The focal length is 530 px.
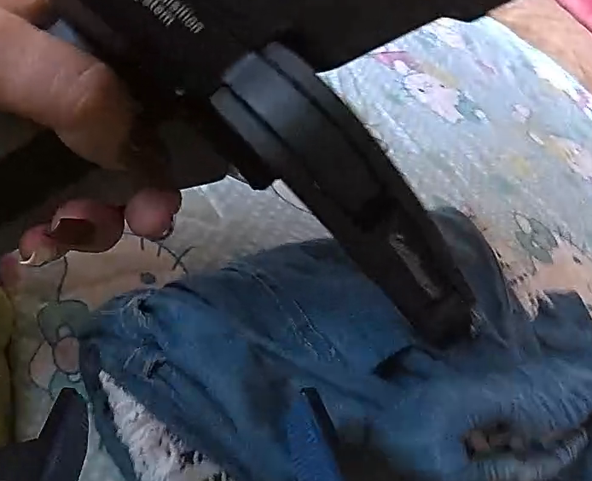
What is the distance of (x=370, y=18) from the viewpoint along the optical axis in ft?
0.346

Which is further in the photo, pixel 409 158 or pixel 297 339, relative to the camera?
pixel 409 158

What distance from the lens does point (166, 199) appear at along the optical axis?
14.0 cm

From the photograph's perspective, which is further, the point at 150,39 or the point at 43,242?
the point at 43,242

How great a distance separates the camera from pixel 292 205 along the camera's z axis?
26.9 cm

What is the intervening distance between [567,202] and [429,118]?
12.9 cm

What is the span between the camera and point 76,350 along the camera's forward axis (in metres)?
0.190

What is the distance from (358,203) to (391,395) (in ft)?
0.263

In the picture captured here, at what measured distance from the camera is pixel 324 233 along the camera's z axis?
0.261 meters

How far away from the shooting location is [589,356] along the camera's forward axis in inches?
8.94

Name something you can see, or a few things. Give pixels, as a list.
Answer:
- pants (483,407)

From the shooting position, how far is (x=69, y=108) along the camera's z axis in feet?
0.307

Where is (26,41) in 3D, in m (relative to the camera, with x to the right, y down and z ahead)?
(-0.052, -0.041, 0.090)

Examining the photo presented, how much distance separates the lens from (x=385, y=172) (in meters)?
0.103

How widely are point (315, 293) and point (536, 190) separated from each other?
269 millimetres

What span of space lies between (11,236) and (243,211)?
0.138 meters

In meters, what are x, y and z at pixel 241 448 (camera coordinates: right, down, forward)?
(-0.014, 0.061, 0.147)

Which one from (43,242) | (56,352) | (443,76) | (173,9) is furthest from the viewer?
(443,76)
